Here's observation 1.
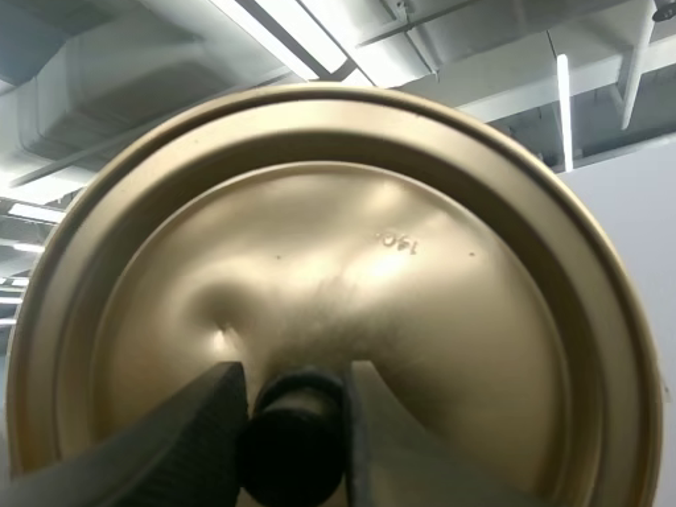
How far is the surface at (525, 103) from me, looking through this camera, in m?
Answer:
3.35 m.
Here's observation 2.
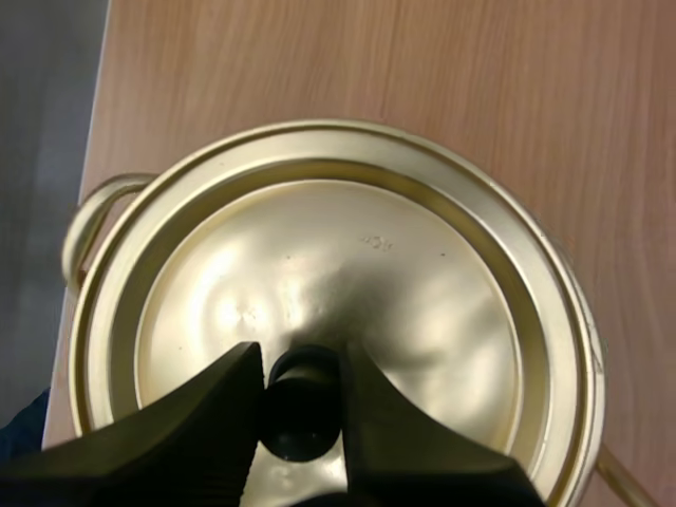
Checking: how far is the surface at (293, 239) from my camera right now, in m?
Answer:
0.14 m.
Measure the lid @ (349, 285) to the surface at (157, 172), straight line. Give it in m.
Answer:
0.15 m.
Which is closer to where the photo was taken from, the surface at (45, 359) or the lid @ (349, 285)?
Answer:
The lid @ (349, 285).
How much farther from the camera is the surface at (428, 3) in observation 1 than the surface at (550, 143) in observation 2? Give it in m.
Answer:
2.09 m.
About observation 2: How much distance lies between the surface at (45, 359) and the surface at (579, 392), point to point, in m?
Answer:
1.28 m.
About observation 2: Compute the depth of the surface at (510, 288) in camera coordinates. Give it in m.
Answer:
0.13 m.
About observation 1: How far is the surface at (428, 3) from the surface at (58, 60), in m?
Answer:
1.94 m.
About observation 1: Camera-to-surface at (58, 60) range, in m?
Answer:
2.73 m.
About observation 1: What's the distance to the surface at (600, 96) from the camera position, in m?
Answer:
3.58 m.
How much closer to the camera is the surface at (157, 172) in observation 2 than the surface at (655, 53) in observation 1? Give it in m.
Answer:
2.75 m.
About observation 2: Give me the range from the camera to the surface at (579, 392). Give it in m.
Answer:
0.13 m.
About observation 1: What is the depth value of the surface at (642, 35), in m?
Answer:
2.86 m.
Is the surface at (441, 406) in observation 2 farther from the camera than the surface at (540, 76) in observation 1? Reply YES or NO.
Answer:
NO.
